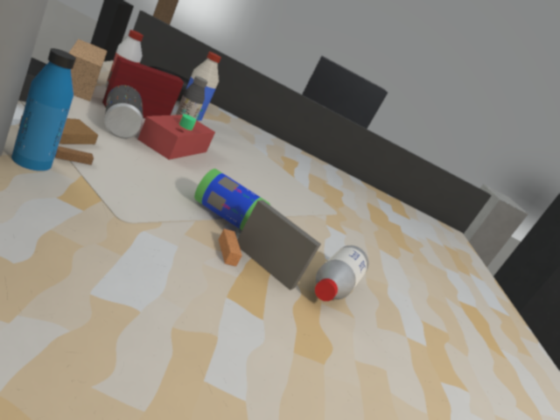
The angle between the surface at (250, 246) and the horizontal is 90°.
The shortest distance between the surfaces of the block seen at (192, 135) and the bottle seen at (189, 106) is 32 millimetres.
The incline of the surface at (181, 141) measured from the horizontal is 89°.
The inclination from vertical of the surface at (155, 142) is 0°.
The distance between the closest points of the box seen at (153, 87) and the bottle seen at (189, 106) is 15 millimetres.
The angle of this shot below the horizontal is 21°.
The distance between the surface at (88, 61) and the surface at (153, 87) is 131 millimetres.
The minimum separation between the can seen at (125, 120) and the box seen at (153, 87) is 15 millimetres.
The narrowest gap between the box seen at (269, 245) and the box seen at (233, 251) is 9 millimetres.
